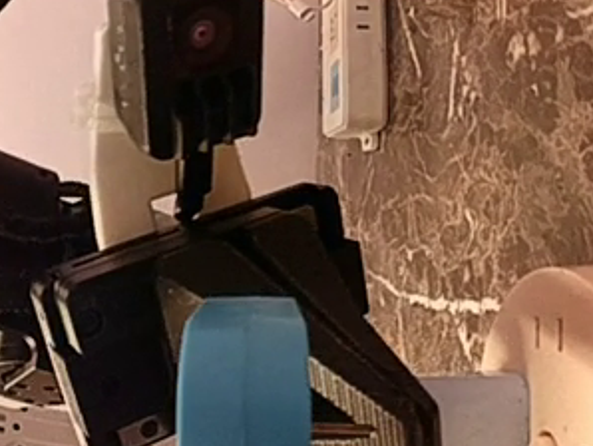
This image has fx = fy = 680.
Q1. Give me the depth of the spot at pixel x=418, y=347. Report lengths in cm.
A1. 37.1 cm

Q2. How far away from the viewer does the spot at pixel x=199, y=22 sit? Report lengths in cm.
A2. 15.8 cm

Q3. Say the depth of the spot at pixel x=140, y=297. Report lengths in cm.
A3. 17.4 cm

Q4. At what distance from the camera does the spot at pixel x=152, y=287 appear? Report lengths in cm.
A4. 17.5 cm

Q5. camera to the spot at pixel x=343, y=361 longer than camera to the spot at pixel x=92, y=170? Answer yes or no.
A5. No

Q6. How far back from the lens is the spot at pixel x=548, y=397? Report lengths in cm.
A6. 16.3 cm

